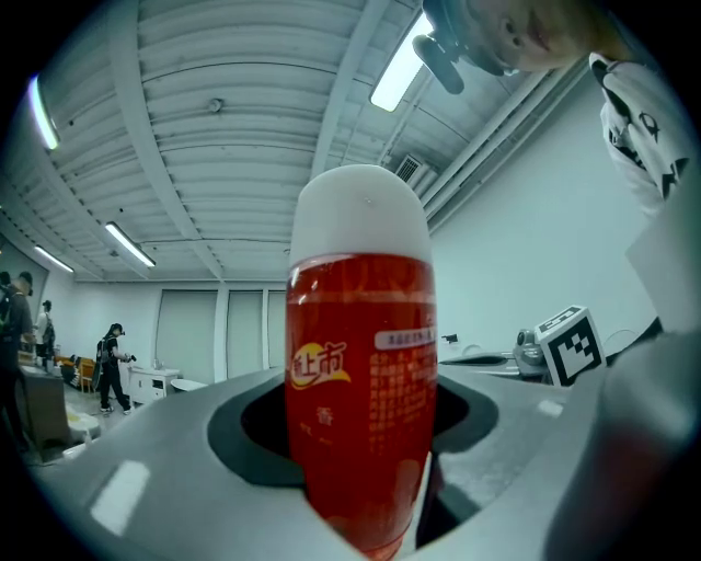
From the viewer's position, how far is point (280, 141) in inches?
44.11

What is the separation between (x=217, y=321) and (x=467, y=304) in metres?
4.117

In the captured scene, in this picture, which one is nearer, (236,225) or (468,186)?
(468,186)

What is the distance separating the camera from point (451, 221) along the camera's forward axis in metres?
1.772

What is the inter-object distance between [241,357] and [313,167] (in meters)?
3.456

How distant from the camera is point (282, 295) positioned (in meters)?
3.517

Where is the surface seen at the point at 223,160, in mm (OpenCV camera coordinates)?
(-1199, -1135, 1111)

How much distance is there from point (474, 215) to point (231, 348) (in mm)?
4428

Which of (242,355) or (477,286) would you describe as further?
(242,355)

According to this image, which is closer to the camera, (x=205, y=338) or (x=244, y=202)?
(x=244, y=202)

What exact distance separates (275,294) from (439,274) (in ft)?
10.549

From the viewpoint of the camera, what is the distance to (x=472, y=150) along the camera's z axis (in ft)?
3.218

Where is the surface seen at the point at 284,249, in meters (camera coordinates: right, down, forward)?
(-1.156, -0.548, 2.679)

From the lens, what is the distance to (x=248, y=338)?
294.1cm

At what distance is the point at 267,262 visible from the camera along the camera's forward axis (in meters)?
2.995

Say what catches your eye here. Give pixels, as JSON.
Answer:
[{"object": "bottle", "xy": [362, 384]}]

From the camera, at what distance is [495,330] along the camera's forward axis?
125.8 centimetres

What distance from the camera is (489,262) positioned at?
4.458 feet
